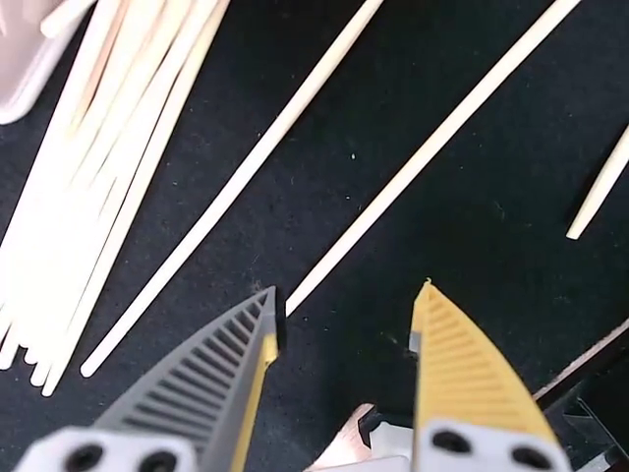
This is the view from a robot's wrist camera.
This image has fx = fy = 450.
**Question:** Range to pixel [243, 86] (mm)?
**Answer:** 161 mm

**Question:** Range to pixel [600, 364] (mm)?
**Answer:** 184 mm

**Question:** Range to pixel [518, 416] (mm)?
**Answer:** 80 mm

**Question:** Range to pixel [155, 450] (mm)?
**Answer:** 71 mm

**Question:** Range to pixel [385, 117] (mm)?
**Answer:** 162 mm

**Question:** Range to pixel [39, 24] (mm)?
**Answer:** 151 mm

